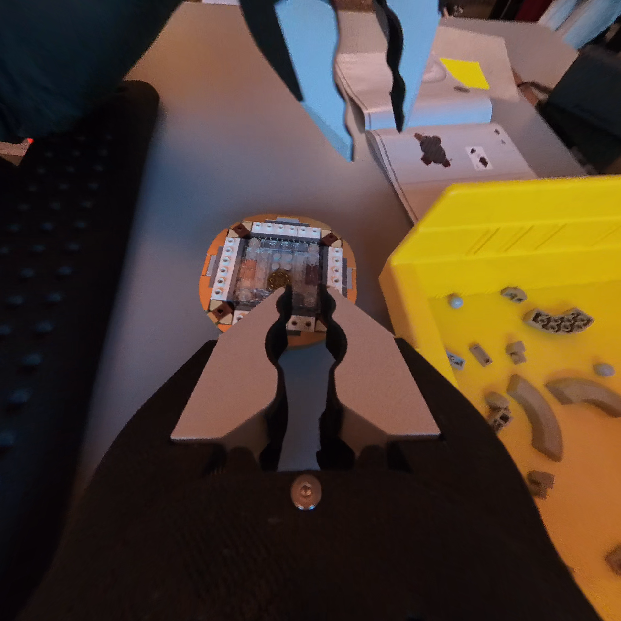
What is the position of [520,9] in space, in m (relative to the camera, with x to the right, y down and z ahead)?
(1.759, -2.522, 2.181)

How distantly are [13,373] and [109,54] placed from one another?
23.4 centimetres

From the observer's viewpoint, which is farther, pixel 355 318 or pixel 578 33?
pixel 578 33

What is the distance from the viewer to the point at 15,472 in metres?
0.13

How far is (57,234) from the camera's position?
0.20 meters

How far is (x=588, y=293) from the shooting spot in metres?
0.23

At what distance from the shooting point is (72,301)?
175mm

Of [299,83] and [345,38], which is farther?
[345,38]

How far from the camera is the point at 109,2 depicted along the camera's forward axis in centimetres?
17.1

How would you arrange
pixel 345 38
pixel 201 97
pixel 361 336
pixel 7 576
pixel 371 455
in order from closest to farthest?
1. pixel 371 455
2. pixel 361 336
3. pixel 7 576
4. pixel 201 97
5. pixel 345 38

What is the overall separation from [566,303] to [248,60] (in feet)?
1.60

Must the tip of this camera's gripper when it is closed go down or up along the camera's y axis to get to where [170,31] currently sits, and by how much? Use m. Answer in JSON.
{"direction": "up", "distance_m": 0.403}

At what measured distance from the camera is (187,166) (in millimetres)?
268

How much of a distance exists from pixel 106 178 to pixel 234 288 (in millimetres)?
175

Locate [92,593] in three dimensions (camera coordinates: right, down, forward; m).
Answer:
(-0.033, 0.042, 0.039)

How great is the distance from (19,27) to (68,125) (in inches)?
2.65

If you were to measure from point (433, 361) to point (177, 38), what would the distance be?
552 millimetres

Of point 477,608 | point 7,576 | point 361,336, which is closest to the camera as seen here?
point 477,608

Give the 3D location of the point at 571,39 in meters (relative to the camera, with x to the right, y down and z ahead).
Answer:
(1.659, -1.723, 1.657)

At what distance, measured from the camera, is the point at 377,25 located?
45.4 cm

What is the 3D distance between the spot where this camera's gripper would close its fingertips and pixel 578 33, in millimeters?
2808

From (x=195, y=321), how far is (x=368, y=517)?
0.18m

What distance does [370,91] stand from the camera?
35.0 cm

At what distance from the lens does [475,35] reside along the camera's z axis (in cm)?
46.1

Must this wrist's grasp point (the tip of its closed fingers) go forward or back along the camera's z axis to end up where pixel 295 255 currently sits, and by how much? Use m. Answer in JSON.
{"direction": "forward", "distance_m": 0.023}

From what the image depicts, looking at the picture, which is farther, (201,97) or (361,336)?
(201,97)

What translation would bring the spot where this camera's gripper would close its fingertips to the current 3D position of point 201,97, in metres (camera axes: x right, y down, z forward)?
(-0.132, -0.249, 0.168)
